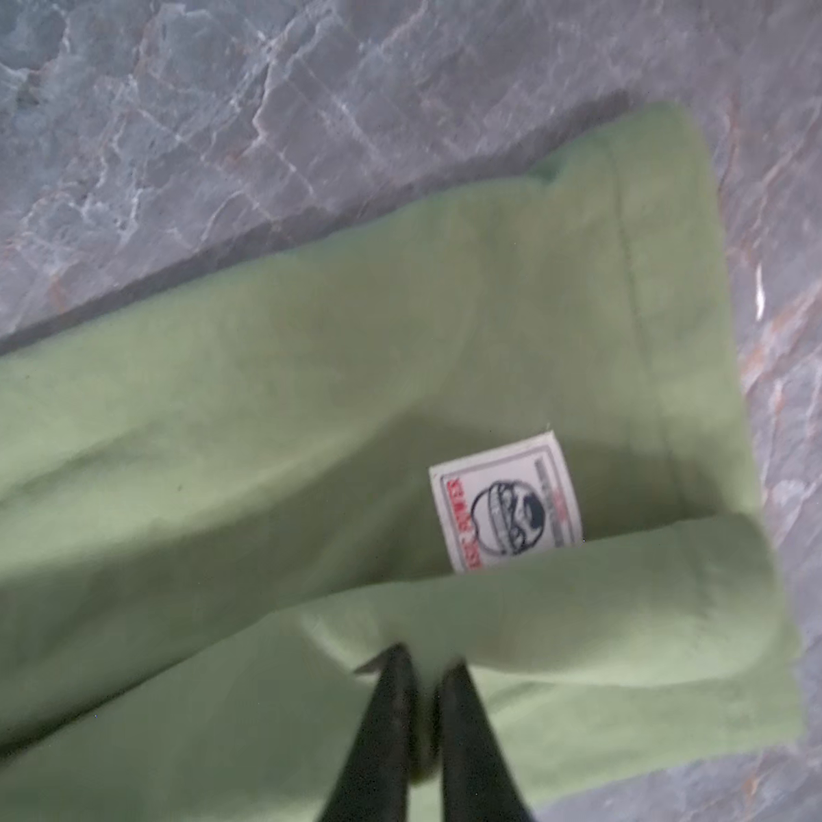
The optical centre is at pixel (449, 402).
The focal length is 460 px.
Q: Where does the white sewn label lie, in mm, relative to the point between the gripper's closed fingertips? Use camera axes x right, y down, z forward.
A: [24, -24, 44]
